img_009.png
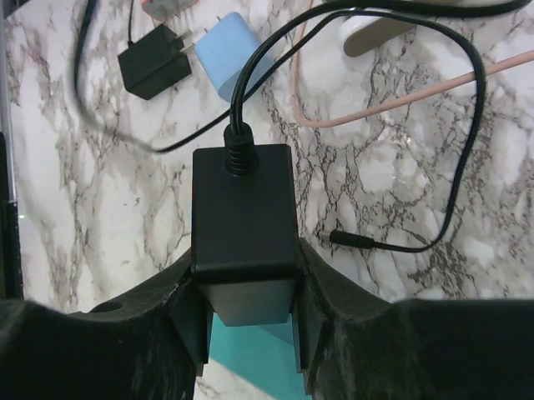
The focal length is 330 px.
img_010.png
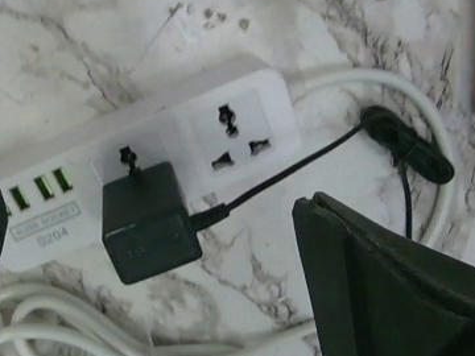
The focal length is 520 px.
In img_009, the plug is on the left.
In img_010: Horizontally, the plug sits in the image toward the left.
